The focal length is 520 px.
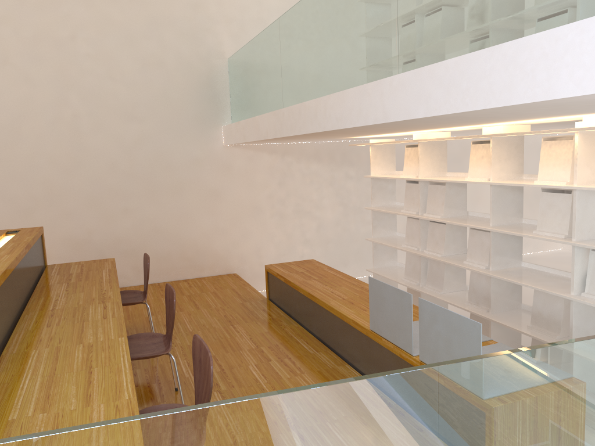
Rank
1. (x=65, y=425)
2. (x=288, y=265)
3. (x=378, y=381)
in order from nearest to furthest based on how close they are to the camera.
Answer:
(x=378, y=381), (x=65, y=425), (x=288, y=265)

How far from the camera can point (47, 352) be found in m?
2.25

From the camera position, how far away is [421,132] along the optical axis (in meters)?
4.61

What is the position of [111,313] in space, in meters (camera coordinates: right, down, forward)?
(-1.00, 0.49, 2.77)

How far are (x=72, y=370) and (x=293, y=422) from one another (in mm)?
1071

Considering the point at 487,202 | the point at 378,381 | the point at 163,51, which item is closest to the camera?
the point at 378,381

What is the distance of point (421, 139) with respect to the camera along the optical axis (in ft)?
14.7

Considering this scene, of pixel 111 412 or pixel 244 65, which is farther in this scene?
pixel 244 65

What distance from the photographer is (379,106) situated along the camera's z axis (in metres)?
2.68

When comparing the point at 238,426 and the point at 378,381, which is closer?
the point at 238,426

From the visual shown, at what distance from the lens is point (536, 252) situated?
7982 millimetres

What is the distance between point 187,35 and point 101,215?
2226 millimetres

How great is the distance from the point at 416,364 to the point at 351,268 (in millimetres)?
4210

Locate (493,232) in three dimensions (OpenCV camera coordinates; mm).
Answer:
(1430, 66, 3757)

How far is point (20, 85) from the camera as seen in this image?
207 inches

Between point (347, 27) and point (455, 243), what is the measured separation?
2.12 m

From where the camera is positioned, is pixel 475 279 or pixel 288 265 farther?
pixel 288 265

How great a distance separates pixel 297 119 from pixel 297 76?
0.43 metres

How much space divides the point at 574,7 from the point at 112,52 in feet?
16.3

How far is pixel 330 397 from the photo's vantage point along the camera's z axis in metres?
1.45

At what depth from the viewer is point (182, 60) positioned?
581 cm

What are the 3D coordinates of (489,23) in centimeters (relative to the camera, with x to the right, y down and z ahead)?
(76, -79, 205)

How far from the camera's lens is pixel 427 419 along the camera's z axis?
5.08 feet
